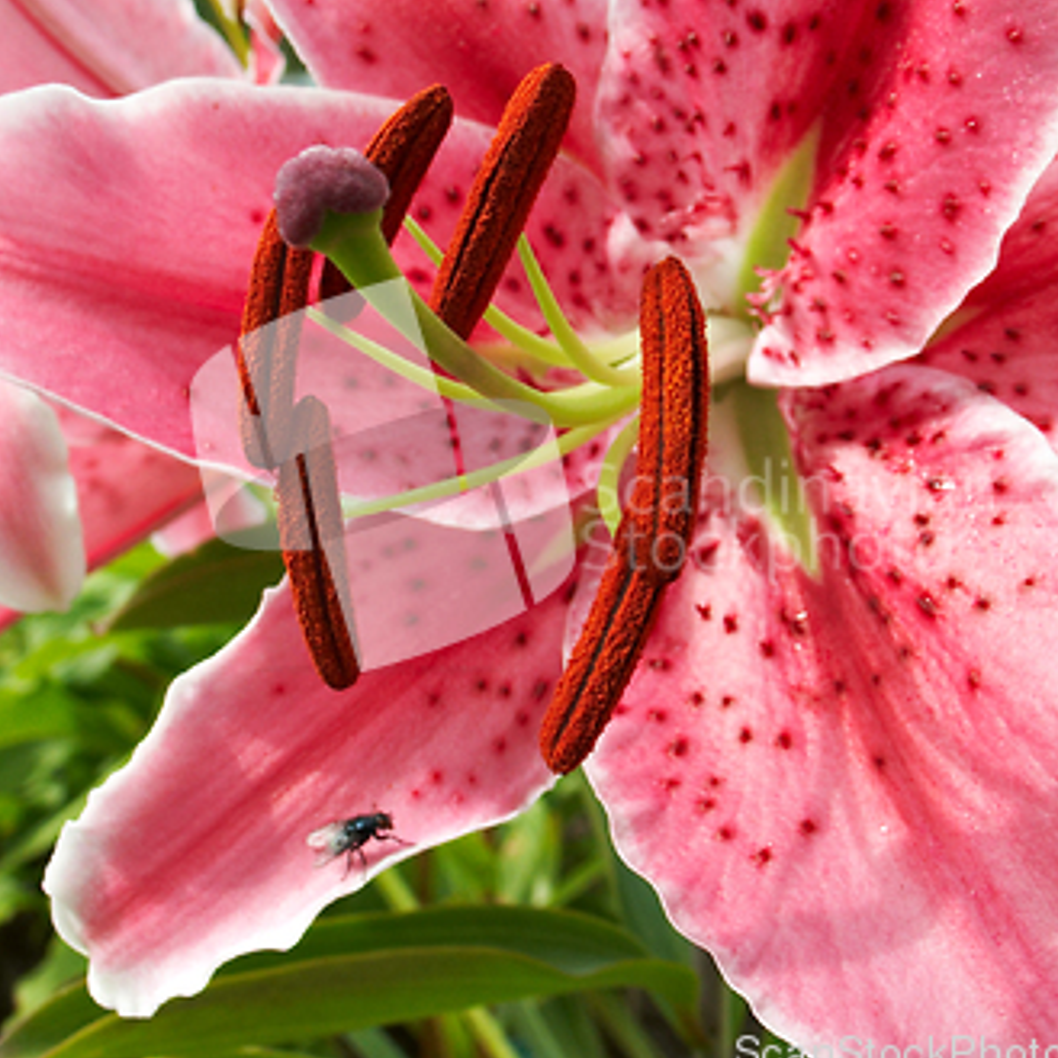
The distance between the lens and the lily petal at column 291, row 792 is 13.4 cm.
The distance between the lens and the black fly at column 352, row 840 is 12.8 cm.
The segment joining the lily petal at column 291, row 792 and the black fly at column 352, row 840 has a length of 0.9 cm.
